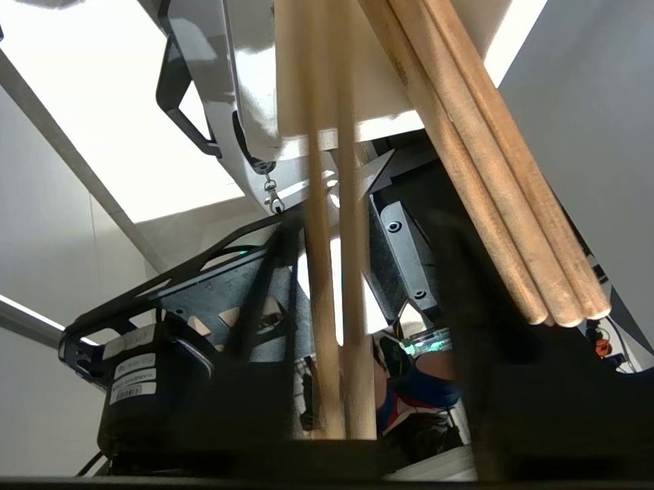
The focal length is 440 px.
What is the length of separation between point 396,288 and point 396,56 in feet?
0.979

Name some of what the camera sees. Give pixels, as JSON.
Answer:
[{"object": "chopsticks", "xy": [332, 273]}]

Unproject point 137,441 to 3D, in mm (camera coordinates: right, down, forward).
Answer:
(-141, 147, 326)

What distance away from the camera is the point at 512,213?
0.112 m

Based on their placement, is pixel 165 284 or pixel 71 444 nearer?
pixel 165 284

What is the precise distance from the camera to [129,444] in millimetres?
327

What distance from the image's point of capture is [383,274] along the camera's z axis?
15.35 inches

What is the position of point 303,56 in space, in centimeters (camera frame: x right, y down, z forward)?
(-0.6, -5.1, 12.0)

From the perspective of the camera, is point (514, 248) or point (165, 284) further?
point (165, 284)

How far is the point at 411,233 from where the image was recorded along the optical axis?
1.178ft

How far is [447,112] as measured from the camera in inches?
4.58

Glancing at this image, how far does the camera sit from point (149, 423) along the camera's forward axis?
1.077 ft

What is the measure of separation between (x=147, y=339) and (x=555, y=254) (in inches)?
13.47

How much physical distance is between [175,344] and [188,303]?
0.129ft

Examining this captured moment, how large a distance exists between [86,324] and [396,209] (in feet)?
0.921

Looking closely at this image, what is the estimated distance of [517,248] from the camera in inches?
4.52

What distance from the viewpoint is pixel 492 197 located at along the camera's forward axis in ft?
0.378

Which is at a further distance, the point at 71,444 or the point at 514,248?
the point at 71,444
